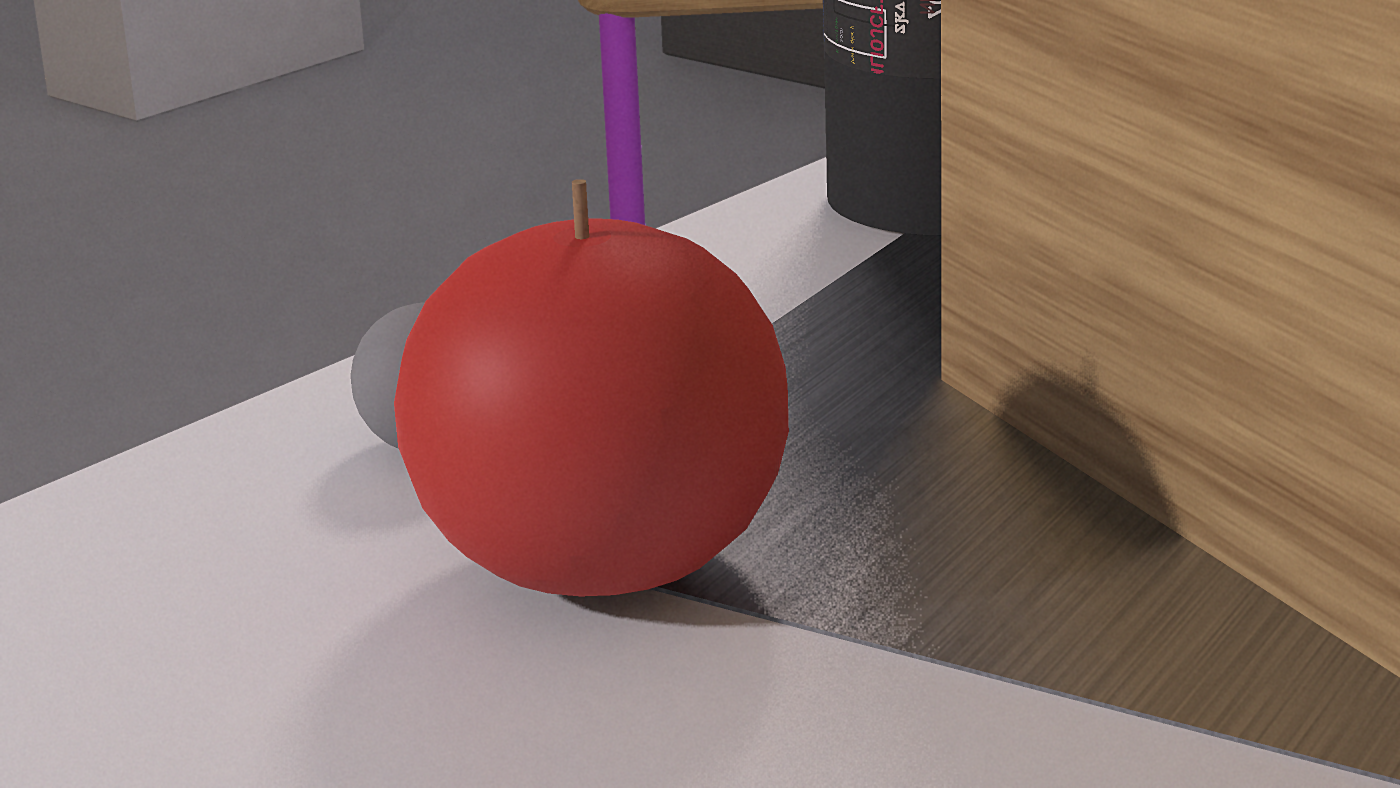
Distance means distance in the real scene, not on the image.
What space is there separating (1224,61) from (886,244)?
0.198m

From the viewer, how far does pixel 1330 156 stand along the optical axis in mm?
410

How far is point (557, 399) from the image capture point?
0.422 metres

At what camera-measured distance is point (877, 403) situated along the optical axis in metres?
0.532

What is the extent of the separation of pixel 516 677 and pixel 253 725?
45 millimetres

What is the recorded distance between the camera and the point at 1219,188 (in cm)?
43.8

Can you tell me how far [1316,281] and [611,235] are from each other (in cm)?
12.0

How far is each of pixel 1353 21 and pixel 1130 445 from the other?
11.0cm

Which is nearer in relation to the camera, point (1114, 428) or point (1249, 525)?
point (1249, 525)

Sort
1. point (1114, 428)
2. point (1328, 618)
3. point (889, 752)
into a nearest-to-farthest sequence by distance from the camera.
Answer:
1. point (889, 752)
2. point (1328, 618)
3. point (1114, 428)

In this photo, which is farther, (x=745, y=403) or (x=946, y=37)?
(x=946, y=37)

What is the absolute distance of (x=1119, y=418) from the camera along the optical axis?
0.483 meters

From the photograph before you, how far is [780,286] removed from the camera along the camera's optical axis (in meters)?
0.599

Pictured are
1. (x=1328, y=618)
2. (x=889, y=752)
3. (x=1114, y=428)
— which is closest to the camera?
(x=889, y=752)

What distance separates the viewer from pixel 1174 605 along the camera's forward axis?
44.8cm

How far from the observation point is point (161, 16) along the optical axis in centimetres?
320.5

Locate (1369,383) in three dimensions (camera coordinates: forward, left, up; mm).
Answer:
(413, -109, 2)

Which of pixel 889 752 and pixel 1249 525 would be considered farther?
pixel 1249 525

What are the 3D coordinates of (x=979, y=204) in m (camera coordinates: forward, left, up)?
(0.512, -0.056, 0.038)

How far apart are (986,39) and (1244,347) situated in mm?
91

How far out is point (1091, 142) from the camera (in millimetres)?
471

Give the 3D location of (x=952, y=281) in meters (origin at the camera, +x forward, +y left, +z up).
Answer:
(0.529, -0.053, 0.023)

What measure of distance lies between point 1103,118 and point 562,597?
5.21 inches
